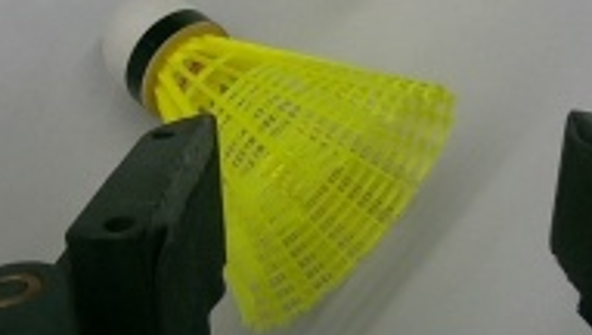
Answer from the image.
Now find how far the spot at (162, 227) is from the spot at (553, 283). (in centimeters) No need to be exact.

Roughly 13 cm in a straight line.

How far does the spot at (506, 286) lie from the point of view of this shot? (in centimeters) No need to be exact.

That's 17 cm.

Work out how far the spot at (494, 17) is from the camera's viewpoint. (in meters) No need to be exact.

Around 0.19 m.

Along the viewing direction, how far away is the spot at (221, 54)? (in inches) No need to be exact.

The camera is 6 in from the spot at (221, 54).

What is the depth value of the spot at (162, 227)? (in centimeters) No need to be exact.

8 cm, roughly.

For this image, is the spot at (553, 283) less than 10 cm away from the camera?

no

